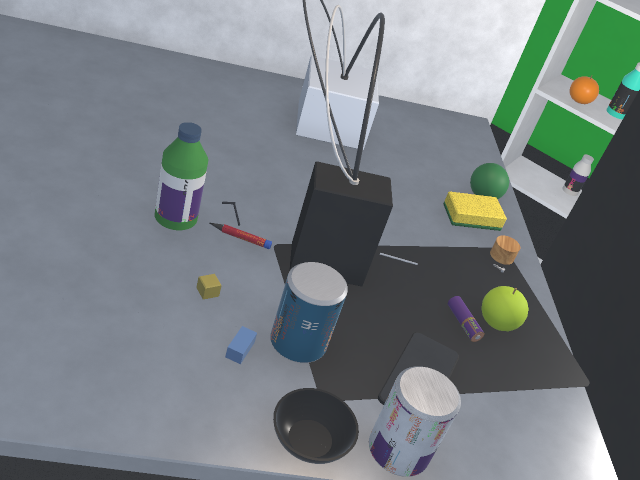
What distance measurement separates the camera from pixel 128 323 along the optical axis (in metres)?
0.94

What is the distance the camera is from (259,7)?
56.73 inches

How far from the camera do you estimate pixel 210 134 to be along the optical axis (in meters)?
1.30

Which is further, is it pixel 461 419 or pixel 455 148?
pixel 455 148

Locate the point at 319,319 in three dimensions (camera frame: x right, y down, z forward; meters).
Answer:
(-0.001, 0.094, 0.906)

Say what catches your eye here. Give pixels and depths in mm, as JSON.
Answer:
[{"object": "bottle", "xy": [181, 179], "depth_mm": 1037}, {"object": "marker", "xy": [243, 235], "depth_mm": 1104}]

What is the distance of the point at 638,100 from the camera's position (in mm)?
1585

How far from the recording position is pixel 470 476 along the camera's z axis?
2.915ft

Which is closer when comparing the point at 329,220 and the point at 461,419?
the point at 461,419

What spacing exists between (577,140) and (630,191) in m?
2.04

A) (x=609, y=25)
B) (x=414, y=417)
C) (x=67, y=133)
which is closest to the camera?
(x=414, y=417)

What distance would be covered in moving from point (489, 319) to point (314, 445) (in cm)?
34.4

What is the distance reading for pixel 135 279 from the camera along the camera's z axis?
999 millimetres

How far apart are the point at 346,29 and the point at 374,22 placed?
11.40 inches

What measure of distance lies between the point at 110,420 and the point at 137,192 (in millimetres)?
408

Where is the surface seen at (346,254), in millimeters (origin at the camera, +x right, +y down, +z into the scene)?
(36, 20, 1058)

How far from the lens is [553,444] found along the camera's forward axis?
95.7 centimetres

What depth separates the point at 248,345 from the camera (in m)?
0.93
